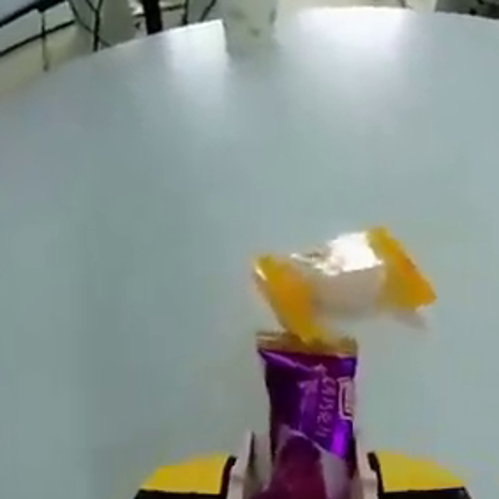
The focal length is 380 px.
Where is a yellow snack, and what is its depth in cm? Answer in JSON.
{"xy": [360, 275], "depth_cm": 15.9}
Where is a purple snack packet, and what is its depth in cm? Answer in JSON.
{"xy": [309, 378], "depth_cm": 13.7}
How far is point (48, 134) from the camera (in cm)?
25.8
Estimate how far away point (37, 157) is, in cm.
24.0
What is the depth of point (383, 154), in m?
0.244
